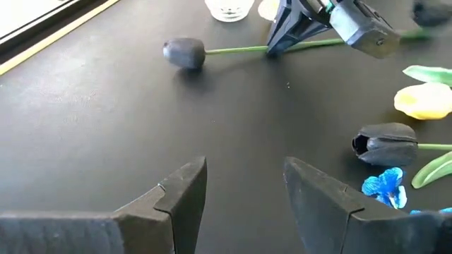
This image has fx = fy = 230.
Question: Would an arrow drawn from the gripper pointing toward the green stem @ column 427, row 147 aim to the right or left?
Answer: right

Question: Reading the picture downward from its upper edge, which comes last, the smooth yellow tulip @ column 422, row 101 or the dark tulip @ column 385, row 142?
Answer: the dark tulip

Question: In a per-half count of items, which half's total, right or left, does the bloom @ column 382, row 186 add to?
Answer: right

Question: Does hugging the left side of the frame give less or more clearance from the green stem @ column 427, row 147 than hugging the right side?
Answer: more

